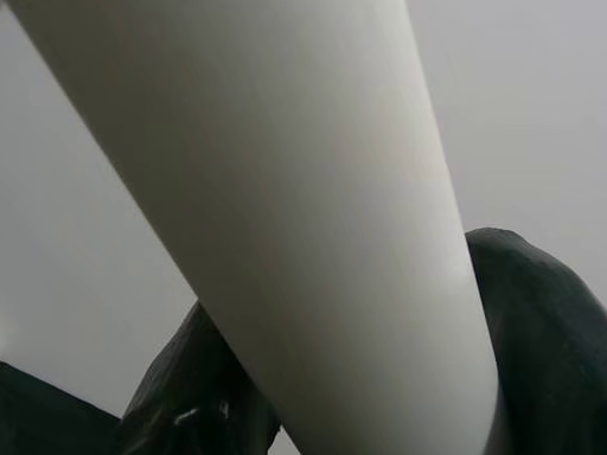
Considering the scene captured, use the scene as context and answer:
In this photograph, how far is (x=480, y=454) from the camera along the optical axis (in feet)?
0.209

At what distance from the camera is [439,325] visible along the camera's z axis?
0.189ft

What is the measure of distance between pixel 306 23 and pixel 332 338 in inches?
1.37

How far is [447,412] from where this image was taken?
0.060m

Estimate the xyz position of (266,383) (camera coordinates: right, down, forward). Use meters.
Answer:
(-0.005, 0.020, 0.062)

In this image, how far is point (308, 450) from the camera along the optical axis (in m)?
0.066

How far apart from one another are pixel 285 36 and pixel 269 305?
0.097ft

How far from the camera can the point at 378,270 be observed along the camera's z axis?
54 mm

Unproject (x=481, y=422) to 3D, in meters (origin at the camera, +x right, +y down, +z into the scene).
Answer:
(0.024, 0.026, 0.063)

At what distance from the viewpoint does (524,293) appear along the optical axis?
0.064 metres

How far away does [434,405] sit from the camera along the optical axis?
5.9cm

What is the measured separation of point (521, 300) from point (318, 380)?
0.030m

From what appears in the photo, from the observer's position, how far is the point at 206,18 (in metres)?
0.047

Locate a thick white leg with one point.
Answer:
(262,173)
